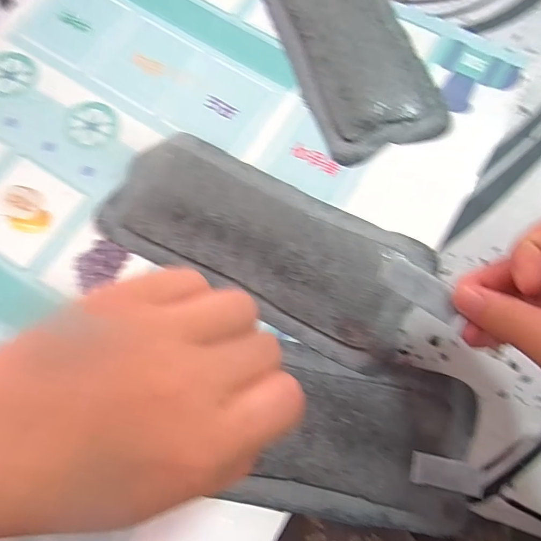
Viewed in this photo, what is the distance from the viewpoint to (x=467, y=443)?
252mm

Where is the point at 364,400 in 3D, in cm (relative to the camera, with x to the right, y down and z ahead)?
(5.8, 8.1, 24.1)

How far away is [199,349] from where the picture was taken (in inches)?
5.44

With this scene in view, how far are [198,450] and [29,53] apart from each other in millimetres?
342

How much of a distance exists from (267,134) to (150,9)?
15.0cm

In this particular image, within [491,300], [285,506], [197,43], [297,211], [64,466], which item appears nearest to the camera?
[64,466]

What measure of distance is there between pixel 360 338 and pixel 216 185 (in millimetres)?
145

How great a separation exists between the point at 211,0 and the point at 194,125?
0.392 feet

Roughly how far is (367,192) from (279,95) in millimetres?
107

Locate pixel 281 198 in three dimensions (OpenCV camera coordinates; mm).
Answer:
(8, -52, 278)

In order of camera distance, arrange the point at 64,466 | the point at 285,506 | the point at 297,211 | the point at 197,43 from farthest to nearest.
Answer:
the point at 197,43
the point at 297,211
the point at 285,506
the point at 64,466

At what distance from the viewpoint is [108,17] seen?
0.319 m

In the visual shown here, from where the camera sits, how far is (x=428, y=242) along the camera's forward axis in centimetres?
26.7

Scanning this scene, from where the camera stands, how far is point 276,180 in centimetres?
28.8

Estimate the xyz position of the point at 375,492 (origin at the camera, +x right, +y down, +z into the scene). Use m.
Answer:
(0.064, 0.135, 0.236)

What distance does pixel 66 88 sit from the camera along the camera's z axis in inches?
11.94

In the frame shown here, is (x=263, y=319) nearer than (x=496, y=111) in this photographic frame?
Yes

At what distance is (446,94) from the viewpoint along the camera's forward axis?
0.301m

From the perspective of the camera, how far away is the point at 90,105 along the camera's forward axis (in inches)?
11.89

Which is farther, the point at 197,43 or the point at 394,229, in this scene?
the point at 197,43

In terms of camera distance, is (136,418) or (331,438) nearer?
(136,418)

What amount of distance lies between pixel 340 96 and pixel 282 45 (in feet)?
0.227

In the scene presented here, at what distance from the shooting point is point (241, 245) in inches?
10.65
